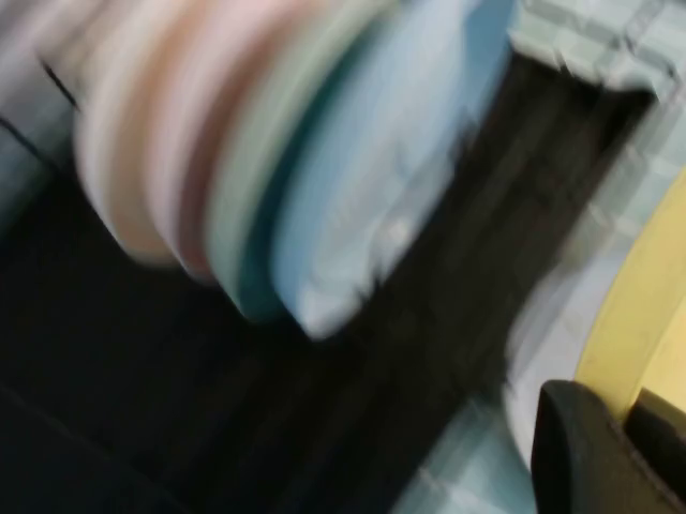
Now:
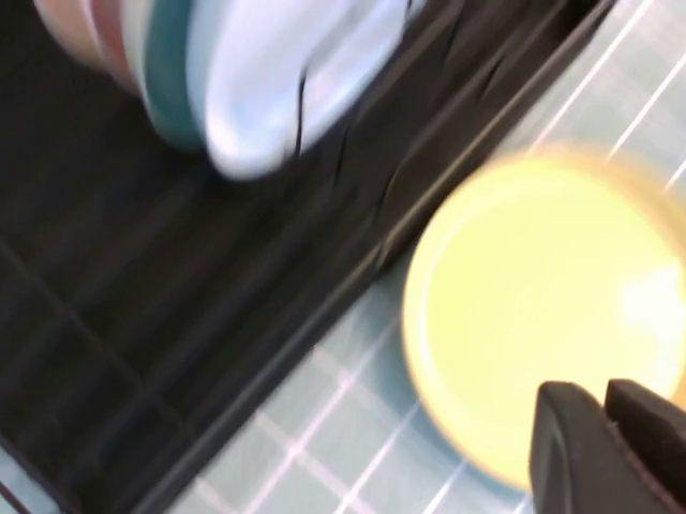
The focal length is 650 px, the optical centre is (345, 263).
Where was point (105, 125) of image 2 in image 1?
[165, 305]
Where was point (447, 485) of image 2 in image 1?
out of view
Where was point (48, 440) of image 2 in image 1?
out of view
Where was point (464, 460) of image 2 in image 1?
out of view
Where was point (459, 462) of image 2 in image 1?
out of view
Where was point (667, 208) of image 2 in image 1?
out of view
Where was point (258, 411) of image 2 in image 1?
out of view
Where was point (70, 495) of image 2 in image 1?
out of view
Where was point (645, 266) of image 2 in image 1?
out of view
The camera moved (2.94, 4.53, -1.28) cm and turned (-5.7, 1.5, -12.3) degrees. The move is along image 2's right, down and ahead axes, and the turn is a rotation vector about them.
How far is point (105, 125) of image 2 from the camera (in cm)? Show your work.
Match in image 1: (165, 305)
Lens distortion: small
Corrected for the turn = (165, 305) rotated by (5.7, -1.5, 12.3) degrees = (148, 199)
Parallax in y = 199 − 125 = 74 px
Pixels from centre = 199 − 263 = -64 px
Depth = (focal length × move down − pixels from centre × move ahead) / parallax = (650 × 4.53 − (-64) × (-1.28)) / 74 = (2944.5 − 81.92) / 74 = 2862.58 / 74 = 38.7 cm
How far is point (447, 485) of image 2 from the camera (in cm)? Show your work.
Match in image 1: out of view, so can't triangulate
Estimated depth ≈ 38.1 cm
